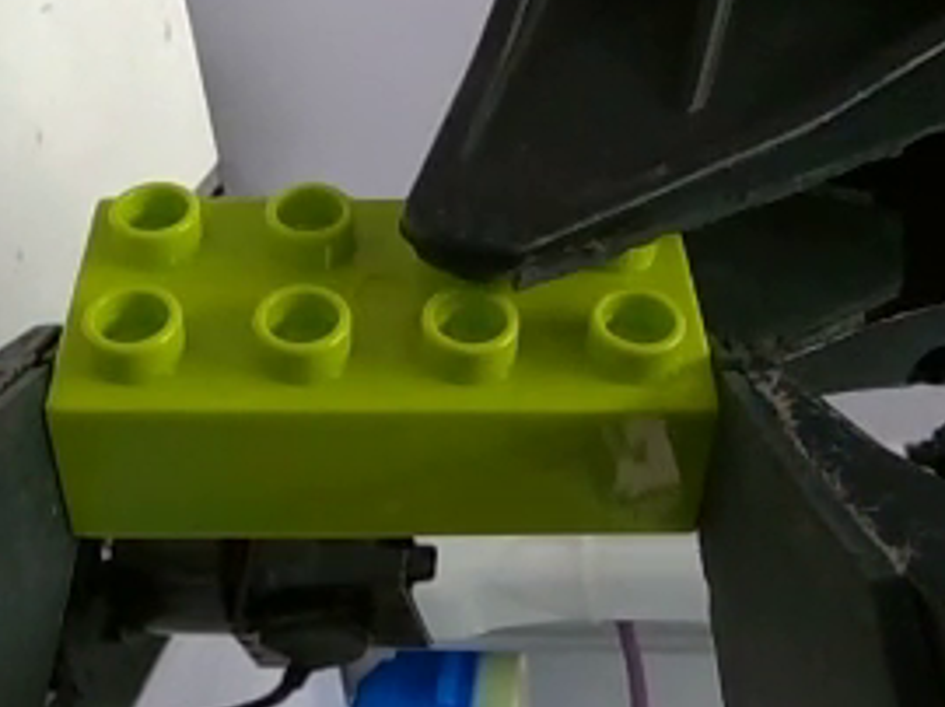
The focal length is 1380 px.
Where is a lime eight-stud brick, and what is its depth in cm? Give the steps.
Location: (267, 372)
Endpoints: (57, 362), (708, 362)
Apparent size = 708 - 57 = 651 px
Real size ≈ 6.2 cm
Distance = focal length × real size / apparent size = 1380 × 6.2 / 651 = 13.1 cm
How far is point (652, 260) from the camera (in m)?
0.146
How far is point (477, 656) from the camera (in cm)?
92.9
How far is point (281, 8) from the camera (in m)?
0.778
